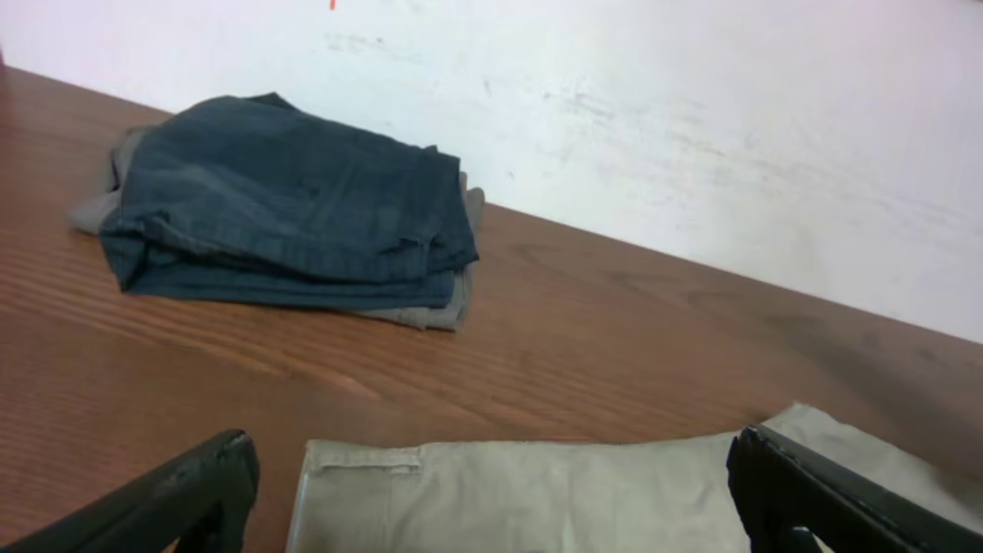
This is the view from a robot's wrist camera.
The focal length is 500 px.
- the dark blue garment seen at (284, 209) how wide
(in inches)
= 10.0
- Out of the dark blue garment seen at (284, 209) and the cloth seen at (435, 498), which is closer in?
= cloth
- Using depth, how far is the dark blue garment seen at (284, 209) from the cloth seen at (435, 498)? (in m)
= 0.243
